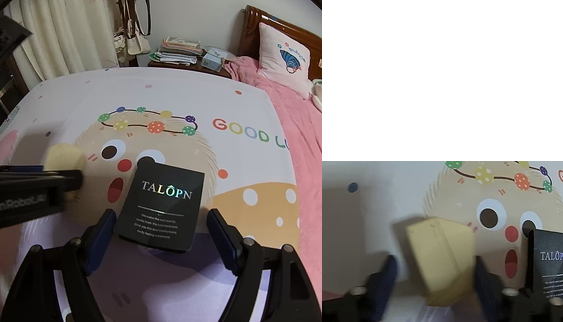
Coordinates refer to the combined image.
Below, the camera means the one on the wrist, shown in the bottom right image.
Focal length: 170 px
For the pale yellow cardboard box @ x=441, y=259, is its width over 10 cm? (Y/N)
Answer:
N
